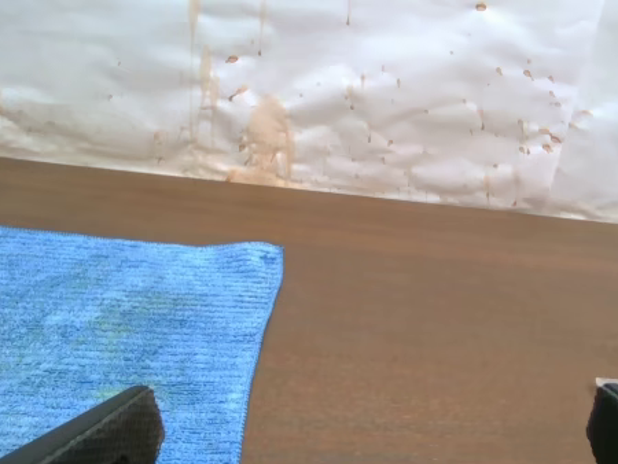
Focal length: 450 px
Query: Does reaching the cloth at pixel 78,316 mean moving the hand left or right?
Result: Left
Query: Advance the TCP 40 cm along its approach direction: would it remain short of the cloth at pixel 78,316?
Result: No
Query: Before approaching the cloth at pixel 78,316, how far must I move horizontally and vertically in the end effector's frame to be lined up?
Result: Left: 24.0 cm, down: 13.0 cm
